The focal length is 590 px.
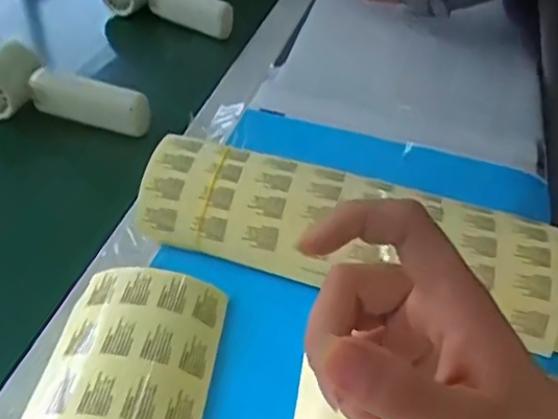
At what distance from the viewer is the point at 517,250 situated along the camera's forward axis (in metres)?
0.407

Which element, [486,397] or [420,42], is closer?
[486,397]

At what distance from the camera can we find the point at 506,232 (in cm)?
41.8

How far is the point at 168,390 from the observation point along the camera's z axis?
1.119 feet

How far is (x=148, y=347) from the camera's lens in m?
0.356

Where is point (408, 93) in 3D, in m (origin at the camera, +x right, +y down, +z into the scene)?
(0.229, -0.204, 1.035)

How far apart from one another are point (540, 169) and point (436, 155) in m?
0.123

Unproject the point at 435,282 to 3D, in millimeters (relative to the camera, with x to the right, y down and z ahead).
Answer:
(56, 26, 208)

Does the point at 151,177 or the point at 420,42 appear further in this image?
the point at 420,42

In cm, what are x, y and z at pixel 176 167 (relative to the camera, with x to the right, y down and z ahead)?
(-7.5, -3.1, 44.2)

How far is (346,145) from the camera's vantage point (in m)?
0.586

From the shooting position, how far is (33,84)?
1.822 ft

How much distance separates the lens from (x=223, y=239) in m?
0.428

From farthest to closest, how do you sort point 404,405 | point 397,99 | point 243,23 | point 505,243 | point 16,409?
point 397,99 > point 243,23 > point 505,243 > point 16,409 > point 404,405

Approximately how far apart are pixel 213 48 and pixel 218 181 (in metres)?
0.335

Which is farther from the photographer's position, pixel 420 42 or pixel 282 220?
pixel 420 42

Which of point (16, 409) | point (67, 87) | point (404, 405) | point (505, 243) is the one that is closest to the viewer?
point (404, 405)

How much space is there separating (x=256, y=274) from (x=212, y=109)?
0.222 meters

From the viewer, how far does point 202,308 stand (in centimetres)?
39.1

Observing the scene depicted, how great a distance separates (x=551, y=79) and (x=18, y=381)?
59.0cm

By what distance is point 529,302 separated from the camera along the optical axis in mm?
386

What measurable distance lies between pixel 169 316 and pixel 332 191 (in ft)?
0.475
